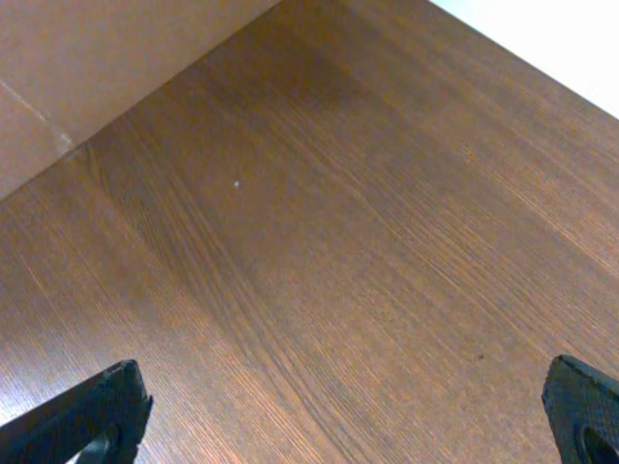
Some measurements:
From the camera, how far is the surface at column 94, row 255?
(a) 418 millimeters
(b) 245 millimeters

(a) 418 millimeters

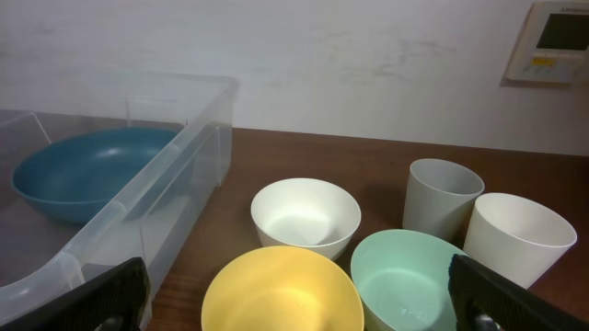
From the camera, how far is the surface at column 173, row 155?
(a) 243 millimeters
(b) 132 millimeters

(a) 243 millimeters

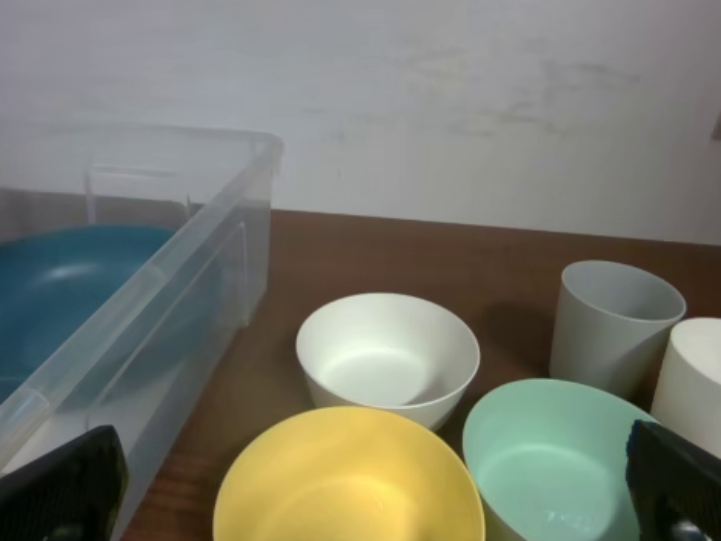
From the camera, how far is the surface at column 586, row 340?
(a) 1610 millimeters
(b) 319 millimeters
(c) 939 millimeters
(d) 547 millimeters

(b) 319 millimeters

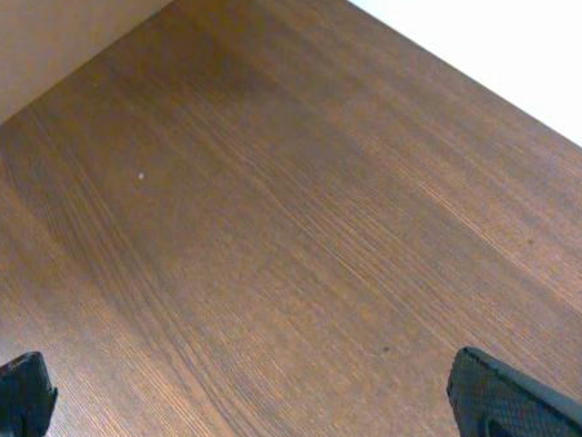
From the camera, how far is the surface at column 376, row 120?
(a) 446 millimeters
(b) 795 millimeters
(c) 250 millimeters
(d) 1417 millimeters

(a) 446 millimeters

